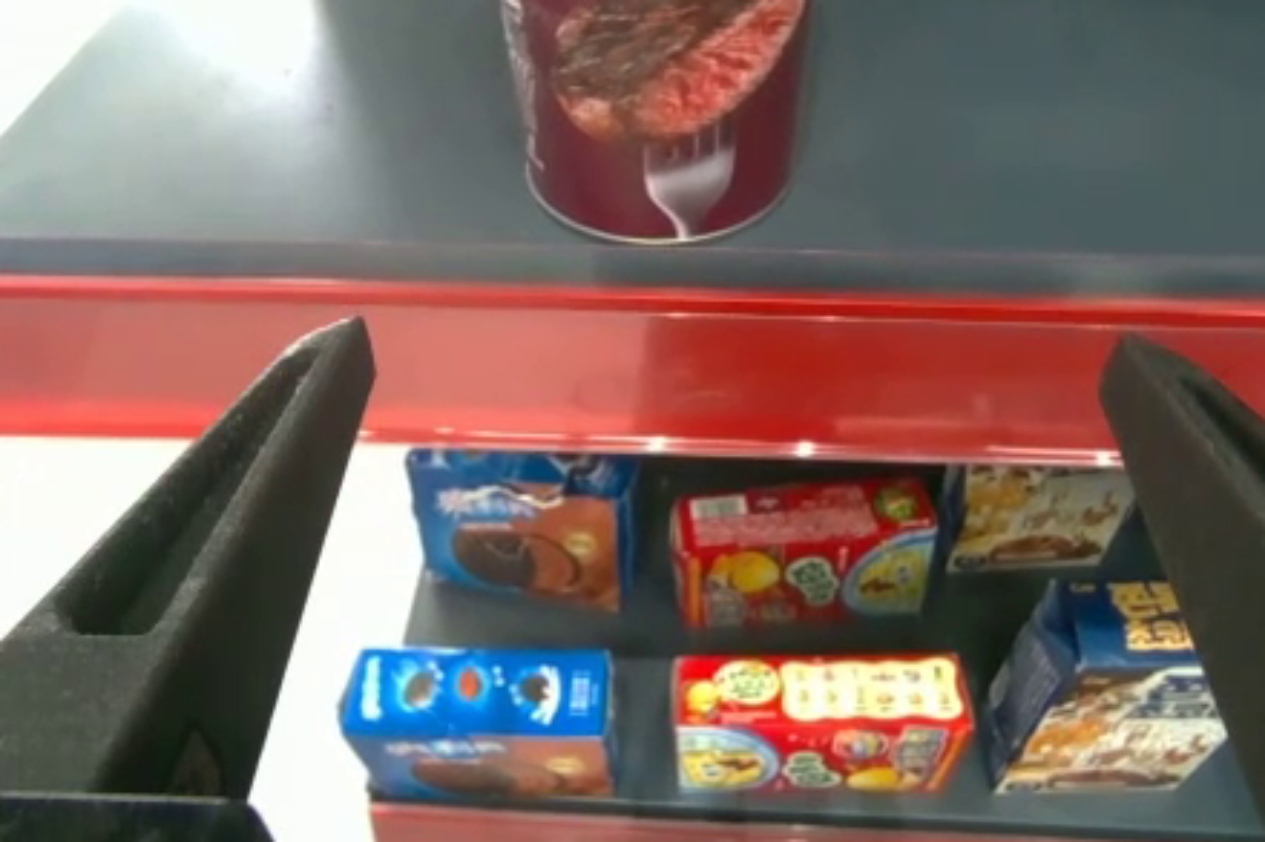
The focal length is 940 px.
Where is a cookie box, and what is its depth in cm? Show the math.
Pixel: (472, 722)
Endpoints: (343, 725), (610, 725)
Apparent size = 610 − 343 = 267 px
True size ≈ 12.2 cm
Depth = focal length × true size ÷ apparent size = 940 × 12.2 ÷ 267 = 43.0 cm
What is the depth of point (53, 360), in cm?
20.1
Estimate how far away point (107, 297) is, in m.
0.20
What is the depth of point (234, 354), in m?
0.20
